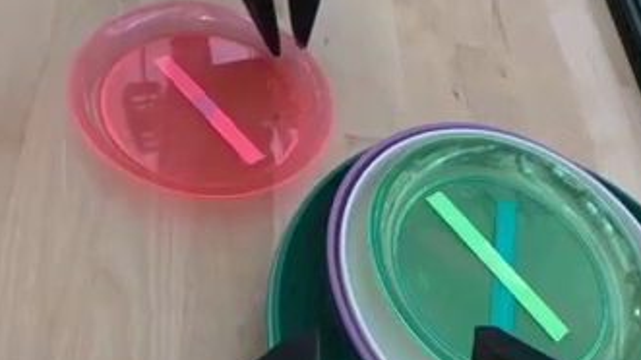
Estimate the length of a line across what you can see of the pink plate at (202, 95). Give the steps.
Real size ≈ 15.8 cm
Edge pixels: (83, 46), (316, 155)
Apparent size = √((316 - 83)² + (155 - 46)²) = 257 px
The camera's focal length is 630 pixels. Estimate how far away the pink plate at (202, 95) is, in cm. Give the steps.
Depth = focal length · real size / apparent size = 630 · 15.8 / 257 = 38.7 cm
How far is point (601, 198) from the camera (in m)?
0.354
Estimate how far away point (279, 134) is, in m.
0.385
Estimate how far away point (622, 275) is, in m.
0.332
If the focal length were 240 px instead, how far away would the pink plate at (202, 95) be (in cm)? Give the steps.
Depth = focal length · real size / apparent size = 240 · 15.8 / 257 = 14.8 cm
